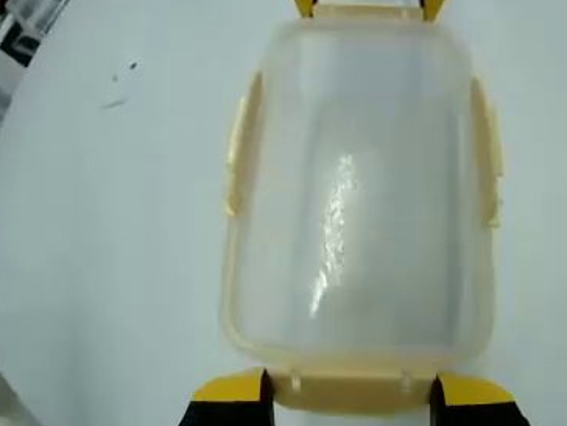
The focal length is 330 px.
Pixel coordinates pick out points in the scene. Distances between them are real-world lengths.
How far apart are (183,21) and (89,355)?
40.6 centimetres

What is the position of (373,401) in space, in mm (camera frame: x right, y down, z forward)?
(31, 71, 107)

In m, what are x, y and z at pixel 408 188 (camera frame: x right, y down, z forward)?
(0.077, -0.016, 0.194)

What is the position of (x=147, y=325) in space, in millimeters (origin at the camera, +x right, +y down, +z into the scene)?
(-127, 98, 269)

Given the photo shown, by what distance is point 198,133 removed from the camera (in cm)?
29.5

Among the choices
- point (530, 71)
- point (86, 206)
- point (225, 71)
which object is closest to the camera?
point (530, 71)

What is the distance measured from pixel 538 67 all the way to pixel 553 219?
13.3 centimetres

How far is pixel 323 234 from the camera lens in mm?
202

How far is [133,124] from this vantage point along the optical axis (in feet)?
1.116

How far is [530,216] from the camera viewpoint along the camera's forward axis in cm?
17.7

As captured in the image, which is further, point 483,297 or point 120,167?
point 120,167

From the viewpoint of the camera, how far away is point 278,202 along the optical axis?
222 millimetres

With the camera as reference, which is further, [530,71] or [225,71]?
[225,71]

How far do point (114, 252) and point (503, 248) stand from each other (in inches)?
13.36

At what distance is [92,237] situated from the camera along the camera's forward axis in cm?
32.4

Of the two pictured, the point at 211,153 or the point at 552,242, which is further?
the point at 211,153

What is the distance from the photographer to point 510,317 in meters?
0.168

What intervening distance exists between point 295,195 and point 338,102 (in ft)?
0.247

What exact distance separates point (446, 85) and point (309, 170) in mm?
120

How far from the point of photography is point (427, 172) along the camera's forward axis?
194 mm

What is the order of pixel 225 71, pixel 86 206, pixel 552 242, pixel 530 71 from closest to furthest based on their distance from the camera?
pixel 552 242, pixel 530 71, pixel 225 71, pixel 86 206

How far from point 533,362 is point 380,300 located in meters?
0.117

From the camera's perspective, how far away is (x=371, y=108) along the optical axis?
0.717 feet
